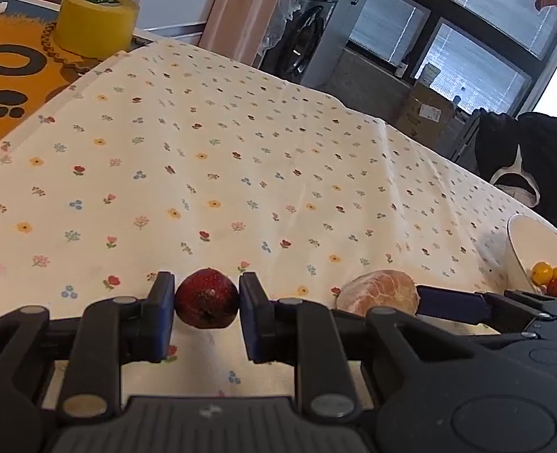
Identify the one closer to the camera: the point at x=243, y=191 or the point at x=470, y=199.
The point at x=243, y=191

Find the depth of the point at x=301, y=432. In centimetres, please.
5.8 cm

Quick check: how far is the point at x=463, y=64 from the point at x=301, y=432, in centimetres?
295.2 cm

